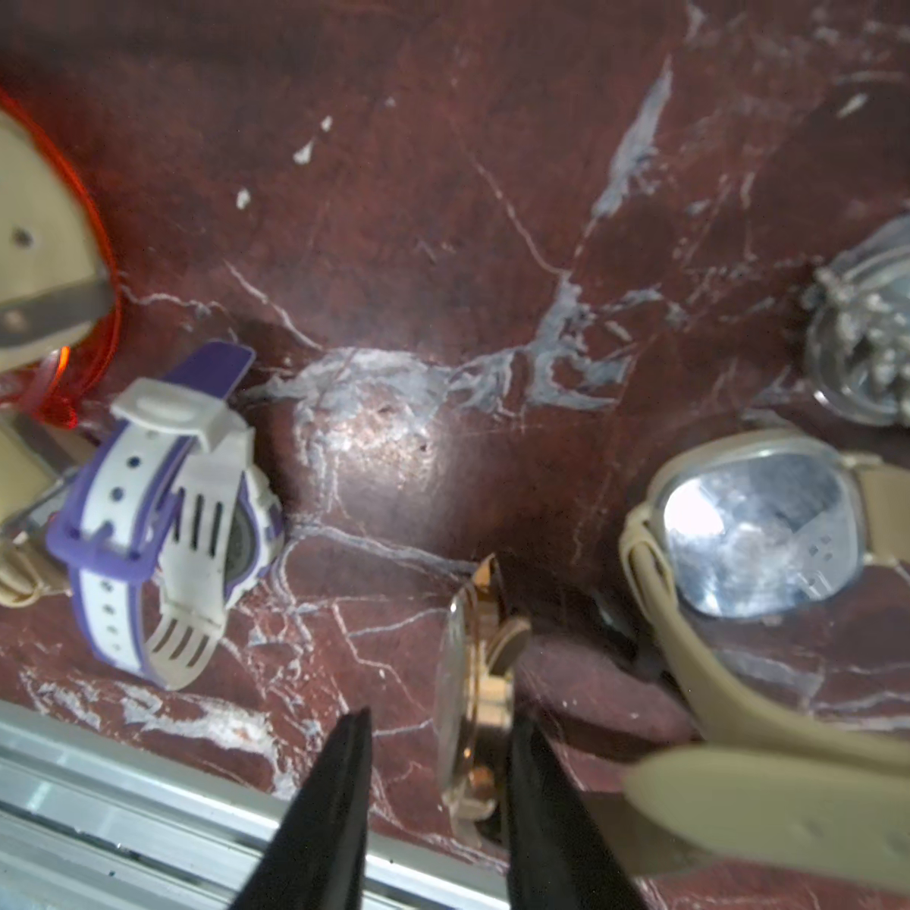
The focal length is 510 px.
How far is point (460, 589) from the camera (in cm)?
10.8
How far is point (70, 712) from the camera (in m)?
0.170
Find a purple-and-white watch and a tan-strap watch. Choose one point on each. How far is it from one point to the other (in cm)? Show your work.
Purple-and-white watch: pixel (166, 513), depth ~ 8.5 cm
Tan-strap watch: pixel (757, 535), depth ~ 9.6 cm
Difference in the image plane ~ 10.5 cm
Depth difference = 9.6 - 8.5 = 1.1 cm
Distance = sqrt(difference in the image plane**2 + depth difference**2) = sqrt(10.5**2 + 1.1**2) = 10.6 cm
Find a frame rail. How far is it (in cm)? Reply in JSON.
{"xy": [72, 773], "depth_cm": 18.0}
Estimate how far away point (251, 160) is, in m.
0.098
